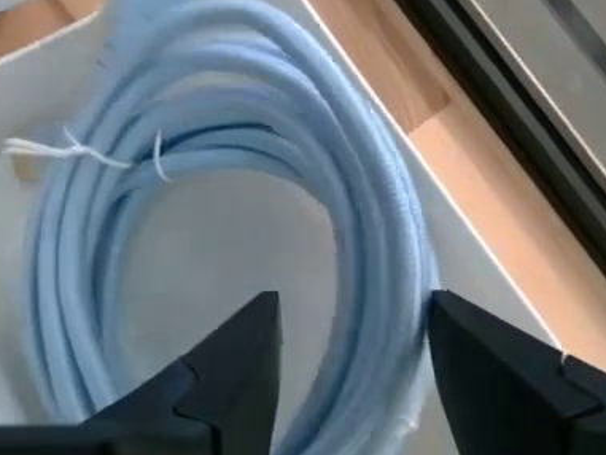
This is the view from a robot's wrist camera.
The point at (586, 198) sits 0.238 meters from the camera.
From the camera's viewpoint, the closer of the point at (543, 263) and the point at (19, 213) is the point at (19, 213).
Looking through the camera, the point at (309, 244) is about 0.193 meters away.
From the look of it, the point at (449, 75) is 0.254 meters from the camera.
